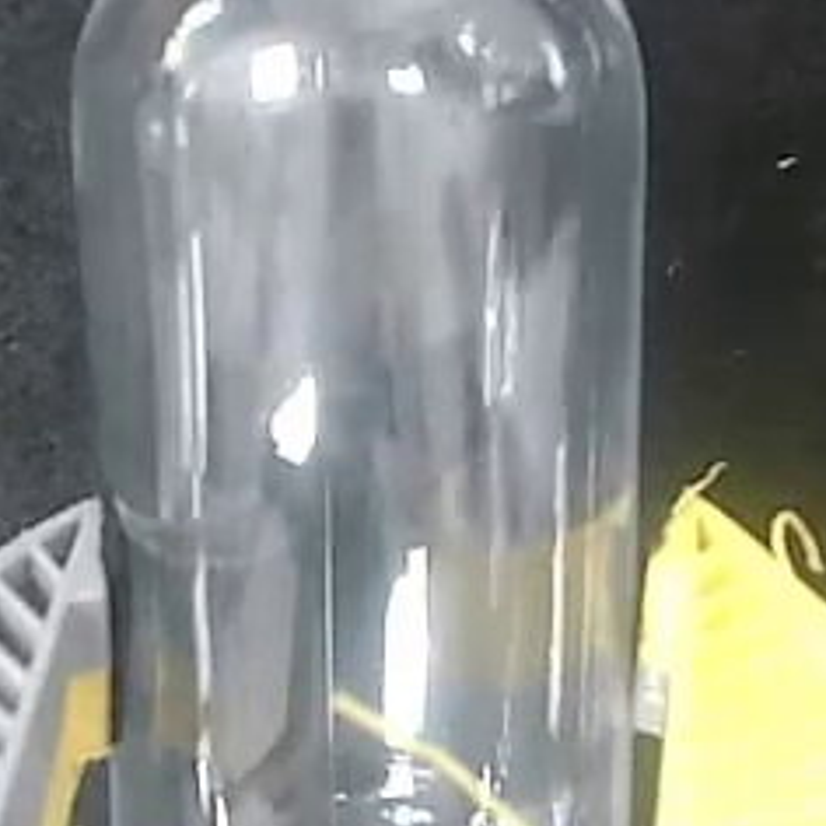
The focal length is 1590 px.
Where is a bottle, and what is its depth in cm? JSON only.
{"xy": [362, 85], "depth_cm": 10.7}
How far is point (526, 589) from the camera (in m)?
0.115
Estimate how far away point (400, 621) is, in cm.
11.3
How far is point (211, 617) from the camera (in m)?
0.116
